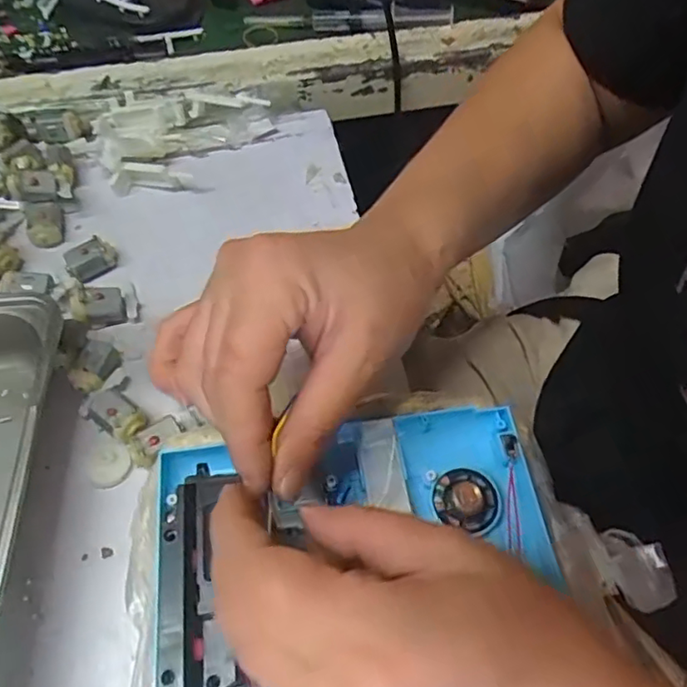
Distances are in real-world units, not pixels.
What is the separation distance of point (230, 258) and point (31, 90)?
329mm

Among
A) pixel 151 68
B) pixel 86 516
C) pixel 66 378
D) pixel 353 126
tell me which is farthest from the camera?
pixel 353 126

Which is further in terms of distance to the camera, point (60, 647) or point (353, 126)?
point (353, 126)

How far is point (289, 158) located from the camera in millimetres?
421

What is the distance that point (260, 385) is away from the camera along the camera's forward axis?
198mm

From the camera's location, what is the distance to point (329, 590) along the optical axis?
0.153m

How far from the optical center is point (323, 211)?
399 millimetres

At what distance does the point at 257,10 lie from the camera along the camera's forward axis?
1.660 feet

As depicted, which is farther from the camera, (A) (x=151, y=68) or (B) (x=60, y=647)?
(A) (x=151, y=68)

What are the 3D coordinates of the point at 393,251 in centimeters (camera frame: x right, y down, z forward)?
(2.0, -3.7, 23.7)

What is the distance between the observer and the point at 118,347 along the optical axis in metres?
0.336

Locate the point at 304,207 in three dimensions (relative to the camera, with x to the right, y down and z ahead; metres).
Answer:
(-0.026, -0.093, 0.402)

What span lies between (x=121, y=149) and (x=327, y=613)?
34.0 centimetres

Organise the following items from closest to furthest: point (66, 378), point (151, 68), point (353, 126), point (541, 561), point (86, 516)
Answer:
point (541, 561) < point (86, 516) < point (66, 378) < point (151, 68) < point (353, 126)

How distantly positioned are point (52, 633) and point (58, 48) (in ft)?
1.409

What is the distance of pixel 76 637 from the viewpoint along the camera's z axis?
26.4cm

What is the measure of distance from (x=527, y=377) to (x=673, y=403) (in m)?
0.088

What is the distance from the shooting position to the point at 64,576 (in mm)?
277

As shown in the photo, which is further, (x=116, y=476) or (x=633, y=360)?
(x=633, y=360)

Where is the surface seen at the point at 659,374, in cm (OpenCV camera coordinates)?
(17.7, 1.7, 32.8)

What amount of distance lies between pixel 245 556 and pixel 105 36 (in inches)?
18.13

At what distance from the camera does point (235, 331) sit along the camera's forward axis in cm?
19.7

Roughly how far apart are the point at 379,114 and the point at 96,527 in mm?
384
